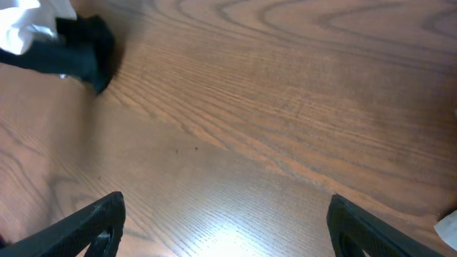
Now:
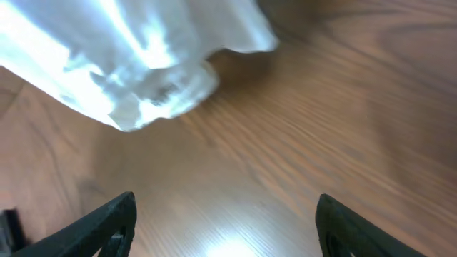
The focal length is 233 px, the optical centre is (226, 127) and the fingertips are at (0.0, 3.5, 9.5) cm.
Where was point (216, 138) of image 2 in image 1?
[155, 110]
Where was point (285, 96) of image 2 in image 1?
[192, 64]
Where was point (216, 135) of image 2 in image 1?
[155, 109]
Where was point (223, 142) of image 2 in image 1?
[162, 112]
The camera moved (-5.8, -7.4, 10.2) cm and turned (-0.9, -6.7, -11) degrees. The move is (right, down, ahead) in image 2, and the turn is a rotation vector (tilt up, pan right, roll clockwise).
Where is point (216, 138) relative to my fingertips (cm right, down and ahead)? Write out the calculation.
Match in image 1: (155, 110)
Lens distortion: small
Corrected for the turn = (155, 110) rotated by (0.9, 6.7, 11) degrees = (188, 97)
Disparity in y = 97 − 138 = -41 px
Pixels from centre = 97 − 127 = -30 px
Depth = (focal length × move down − pixels from centre × move ahead) ÷ disparity = (233 × (-7.4) − (-30) × 10.2) ÷ (-41) = (-1724.2 − (-306)) ÷ (-41) = -1418.2 ÷ (-41) = 34.6 cm
Right of the camera = (x − centre x) × depth ÷ focal length = (216 − 226) × 34.6 ÷ 233 = -1.5 cm
Down from the camera = (y − centre y) × depth ÷ focal length = (138 − 127) × 34.6 ÷ 233 = 1.6 cm
Offset = (right, down, depth) − fingertips = (-1.5, 1.6, 34.6) − (0.0, 3.5, 9.5) = (-1.5, -1.9, 25.1) cm
Between the fingers? no
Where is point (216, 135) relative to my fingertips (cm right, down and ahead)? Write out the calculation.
Match in image 1: (155, 109)
Lens distortion: small
Corrected for the turn = (155, 109) rotated by (0.9, 6.7, 11) degrees = (189, 96)
Disparity in y = 96 − 135 = -39 px
Pixels from centre = 96 − 127 = -31 px
Depth = (focal length × move down − pixels from centre × move ahead) ÷ disparity = (233 × (-7.4) − (-31) × 10.2) ÷ (-39) = (-1724.2 − (-316.2)) ÷ (-39) = -1408 ÷ (-39) = 36.1 cm
Right of the camera = (x − centre x) × depth ÷ focal length = (216 − 226) × 36.1 ÷ 233 = -1.5 cm
Down from the camera = (y − centre y) × depth ÷ focal length = (135 − 127) × 36.1 ÷ 233 = 1.2 cm
Offset = (right, down, depth) − fingertips = (-1.5, 1.2, 36.1) − (0.0, 3.5, 9.5) = (-1.5, -2.3, 26.6) cm
Between the fingers? no
